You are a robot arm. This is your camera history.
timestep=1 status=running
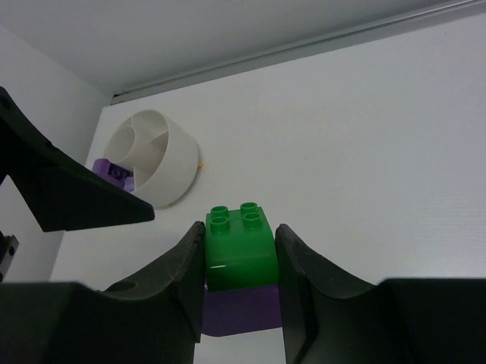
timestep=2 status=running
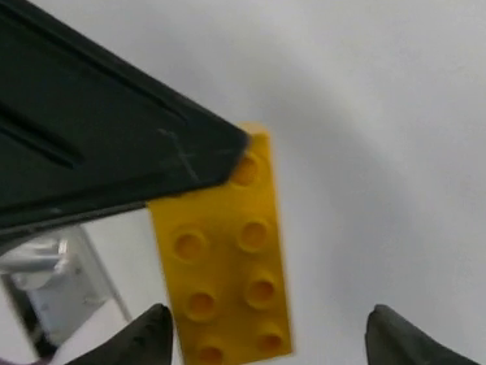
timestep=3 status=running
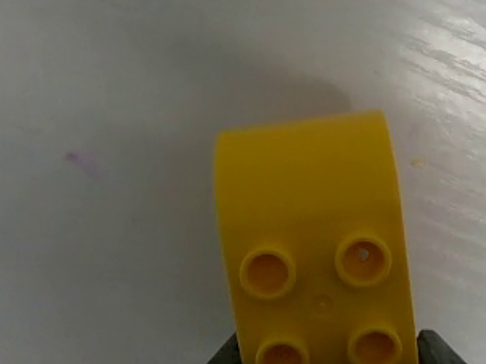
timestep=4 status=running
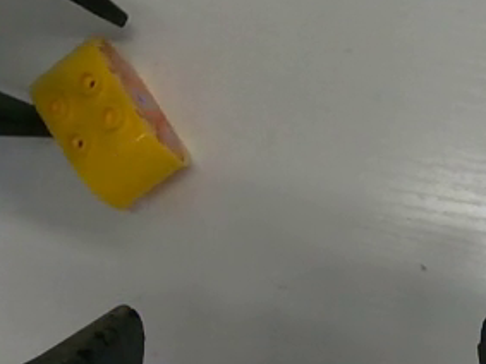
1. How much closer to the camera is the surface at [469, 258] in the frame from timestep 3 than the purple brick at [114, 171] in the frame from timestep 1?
31.4cm.
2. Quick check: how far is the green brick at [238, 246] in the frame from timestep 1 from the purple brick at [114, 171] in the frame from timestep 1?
About 39.1cm.
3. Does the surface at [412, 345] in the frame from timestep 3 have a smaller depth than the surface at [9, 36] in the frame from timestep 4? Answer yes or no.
Yes.
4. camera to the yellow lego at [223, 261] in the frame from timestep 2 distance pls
About 12.8cm.
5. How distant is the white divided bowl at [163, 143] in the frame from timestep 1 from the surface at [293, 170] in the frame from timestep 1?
About 20.2cm.
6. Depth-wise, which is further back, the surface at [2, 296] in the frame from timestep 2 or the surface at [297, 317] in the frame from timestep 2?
The surface at [2, 296] in the frame from timestep 2.
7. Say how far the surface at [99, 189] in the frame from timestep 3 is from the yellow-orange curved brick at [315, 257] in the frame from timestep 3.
About 6.5cm.
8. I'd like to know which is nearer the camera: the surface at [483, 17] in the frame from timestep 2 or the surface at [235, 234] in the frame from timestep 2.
The surface at [235, 234] in the frame from timestep 2.
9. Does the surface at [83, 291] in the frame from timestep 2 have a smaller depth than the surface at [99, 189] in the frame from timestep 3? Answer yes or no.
No.
